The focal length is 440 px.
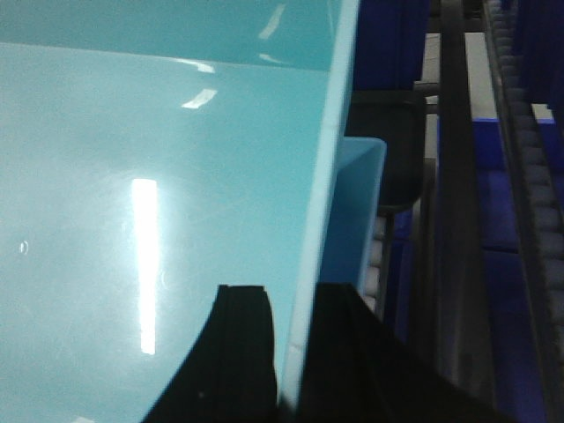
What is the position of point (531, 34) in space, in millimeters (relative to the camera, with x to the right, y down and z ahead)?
(323, -210, 568)

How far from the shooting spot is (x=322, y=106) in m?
0.215

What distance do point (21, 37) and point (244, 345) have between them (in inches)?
9.30

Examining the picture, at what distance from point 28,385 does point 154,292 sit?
0.071m

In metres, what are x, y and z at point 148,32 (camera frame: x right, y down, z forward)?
(-0.066, -0.082, 0.218)

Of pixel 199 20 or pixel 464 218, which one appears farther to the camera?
pixel 464 218

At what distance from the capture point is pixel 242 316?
9.4 cm

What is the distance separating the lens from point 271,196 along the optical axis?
20.4 cm

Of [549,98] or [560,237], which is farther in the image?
[549,98]

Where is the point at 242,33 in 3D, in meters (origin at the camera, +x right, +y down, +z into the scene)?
(-0.019, -0.079, 0.211)

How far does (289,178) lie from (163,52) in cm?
9.4

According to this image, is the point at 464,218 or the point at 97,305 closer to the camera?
the point at 97,305

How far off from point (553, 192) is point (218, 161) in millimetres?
435

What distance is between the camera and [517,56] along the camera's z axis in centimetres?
64.0

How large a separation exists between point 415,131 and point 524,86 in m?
0.174

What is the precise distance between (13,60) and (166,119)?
0.335 ft

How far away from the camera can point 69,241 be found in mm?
213

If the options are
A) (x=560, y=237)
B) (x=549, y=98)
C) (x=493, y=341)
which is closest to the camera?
(x=493, y=341)

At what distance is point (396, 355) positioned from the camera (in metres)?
0.080

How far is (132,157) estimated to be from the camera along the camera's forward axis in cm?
21.6

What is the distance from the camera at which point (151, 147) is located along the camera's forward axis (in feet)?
0.709

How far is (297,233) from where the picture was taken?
200 millimetres

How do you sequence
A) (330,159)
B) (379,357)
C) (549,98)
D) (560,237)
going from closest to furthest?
1. (379,357)
2. (330,159)
3. (560,237)
4. (549,98)
